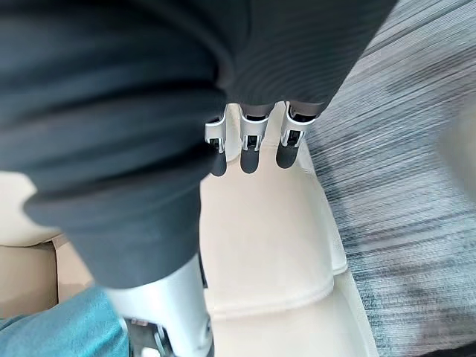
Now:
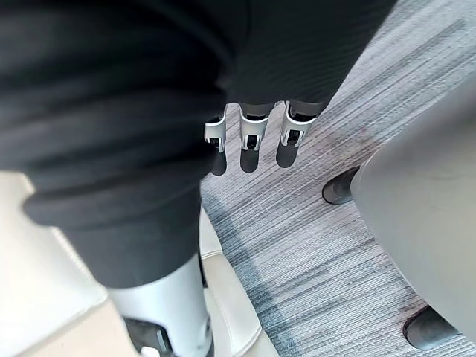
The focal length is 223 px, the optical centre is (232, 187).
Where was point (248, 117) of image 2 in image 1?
on the gripper
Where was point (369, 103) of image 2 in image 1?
out of view
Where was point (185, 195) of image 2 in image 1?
on the gripper
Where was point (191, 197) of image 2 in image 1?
on the gripper
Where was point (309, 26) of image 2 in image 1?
on the gripper
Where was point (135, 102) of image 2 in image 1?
on the gripper
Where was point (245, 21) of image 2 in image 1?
on the gripper
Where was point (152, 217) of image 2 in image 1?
on the gripper
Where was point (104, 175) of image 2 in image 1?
on the gripper
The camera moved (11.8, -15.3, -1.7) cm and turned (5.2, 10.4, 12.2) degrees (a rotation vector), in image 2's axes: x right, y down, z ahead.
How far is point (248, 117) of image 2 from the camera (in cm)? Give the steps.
Same point in image 1: it moves with the camera, so can't triangulate
Depth ≈ 14.1 cm
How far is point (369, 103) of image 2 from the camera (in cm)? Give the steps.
Same point in image 1: out of view, so can't triangulate
Depth ≈ 53.5 cm
